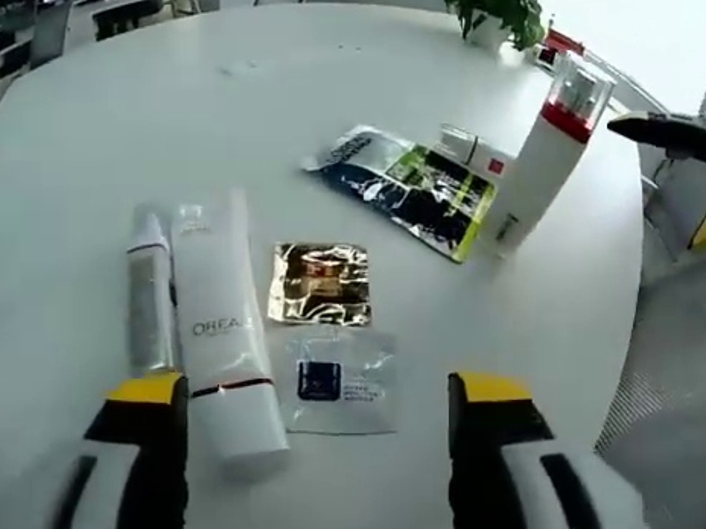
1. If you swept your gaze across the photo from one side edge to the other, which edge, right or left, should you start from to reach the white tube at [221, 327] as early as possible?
left
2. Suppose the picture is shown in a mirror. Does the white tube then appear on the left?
no
